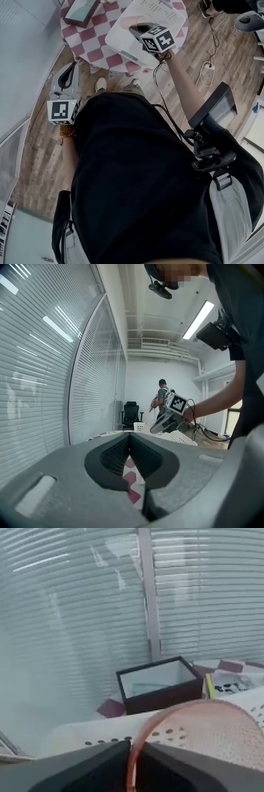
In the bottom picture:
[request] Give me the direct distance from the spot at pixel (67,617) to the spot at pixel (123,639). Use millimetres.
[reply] 220 millimetres.
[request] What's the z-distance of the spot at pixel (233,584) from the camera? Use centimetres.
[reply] 50.3 centimetres.
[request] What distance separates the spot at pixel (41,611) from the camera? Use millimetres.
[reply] 572 millimetres.
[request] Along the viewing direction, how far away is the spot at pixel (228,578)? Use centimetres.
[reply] 49.5 centimetres.
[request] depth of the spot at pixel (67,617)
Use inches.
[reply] 23.0 inches.
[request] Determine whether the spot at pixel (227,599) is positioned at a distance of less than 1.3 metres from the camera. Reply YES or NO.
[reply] YES.
